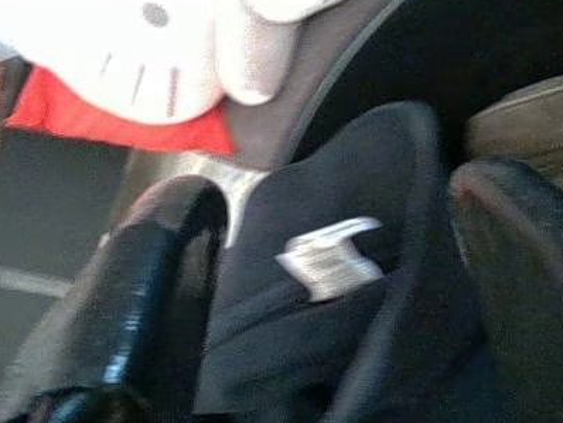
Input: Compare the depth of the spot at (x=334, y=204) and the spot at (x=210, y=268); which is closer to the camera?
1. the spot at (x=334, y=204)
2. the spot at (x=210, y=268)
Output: 2.
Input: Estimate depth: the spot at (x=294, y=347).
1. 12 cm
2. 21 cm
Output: 2.
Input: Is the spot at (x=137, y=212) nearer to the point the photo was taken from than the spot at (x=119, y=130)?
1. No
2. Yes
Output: 2.
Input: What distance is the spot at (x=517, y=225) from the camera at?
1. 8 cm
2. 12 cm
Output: 1.
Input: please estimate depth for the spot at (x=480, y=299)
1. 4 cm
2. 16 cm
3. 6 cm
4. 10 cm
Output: 4.
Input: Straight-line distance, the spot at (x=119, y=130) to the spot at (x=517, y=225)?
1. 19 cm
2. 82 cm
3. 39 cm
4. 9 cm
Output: 2.
